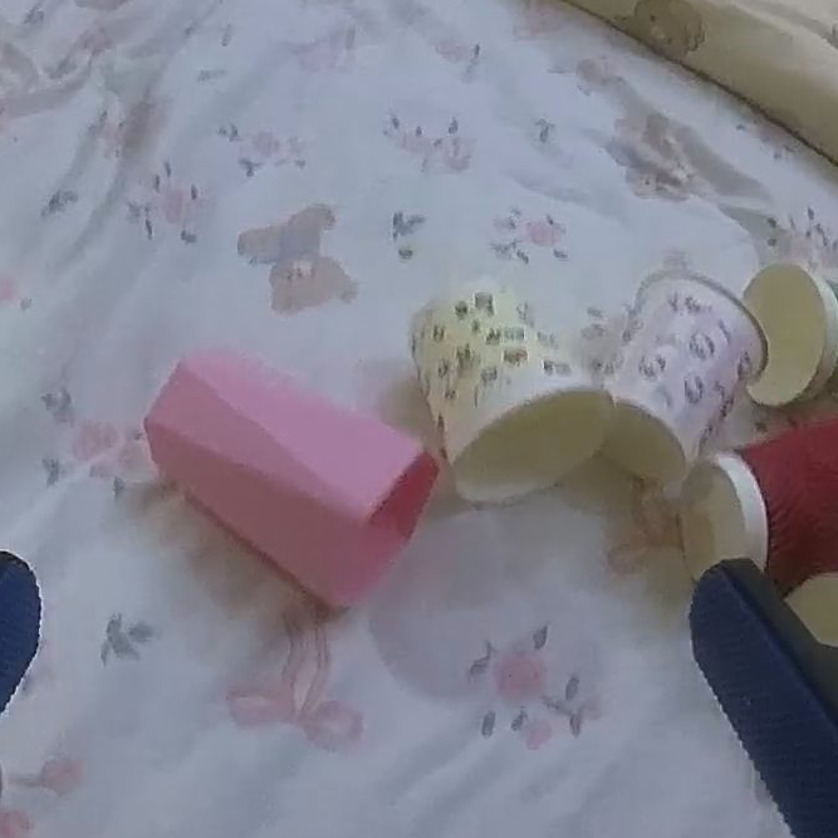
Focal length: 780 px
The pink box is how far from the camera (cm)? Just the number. 23.8
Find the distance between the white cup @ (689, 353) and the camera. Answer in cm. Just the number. 29.6
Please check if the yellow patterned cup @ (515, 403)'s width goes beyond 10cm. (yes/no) No
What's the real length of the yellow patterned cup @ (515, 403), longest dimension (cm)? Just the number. 8.9
